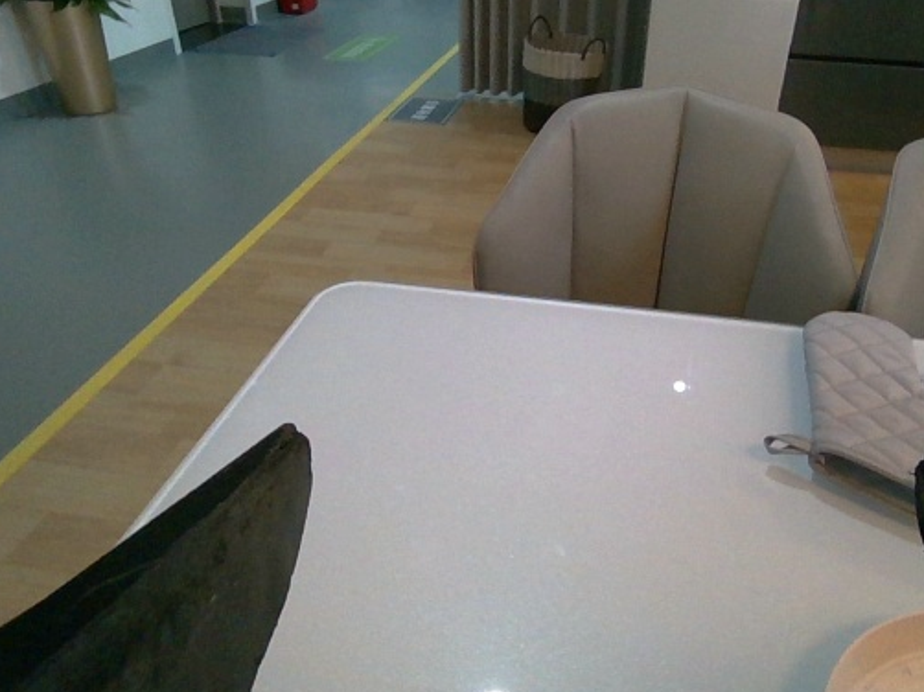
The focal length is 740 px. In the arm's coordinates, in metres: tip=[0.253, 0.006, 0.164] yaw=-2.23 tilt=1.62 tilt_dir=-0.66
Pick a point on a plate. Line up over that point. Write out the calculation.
Plate: at (882, 687)
Going straight down, the gripper lands: below the picture
Offset right in the picture ≈ 0.198 m
Offset up in the picture ≈ 0.189 m
Picture right, in the arm's axes = (cos(yaw), sin(yaw)) = (cos(-2.23), sin(-2.23)) = (-0.612, -0.790)
Picture up, in the arm's axes = (-sin(yaw), cos(yaw)) = (0.790, -0.612)
Move = offset right × picture right + offset up × picture up = 0.198 × (-0.612, -0.790) + 0.189 × (0.790, -0.612) = (0.028, -0.272) m
New position = tip + move = (0.253, 0.006) + (0.028, -0.272) = (0.281, -0.266) m
Distance to move = √(0.028² + (-0.272)²) = 0.273 m
Lined up before moving (within 0.02 m)? 0.273 ≥ 0.02, so no
